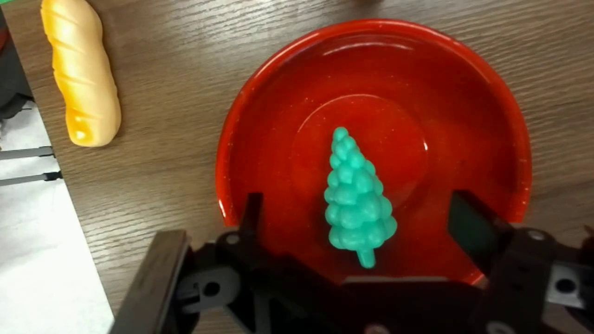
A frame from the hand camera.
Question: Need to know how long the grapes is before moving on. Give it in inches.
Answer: approx. 3.7 in

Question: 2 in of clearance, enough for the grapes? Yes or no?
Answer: yes

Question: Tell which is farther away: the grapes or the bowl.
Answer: the grapes

